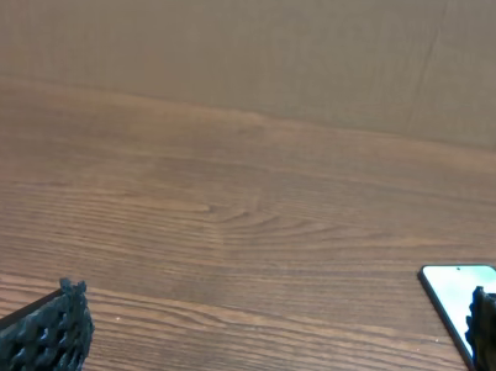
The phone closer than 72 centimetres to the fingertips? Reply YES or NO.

YES

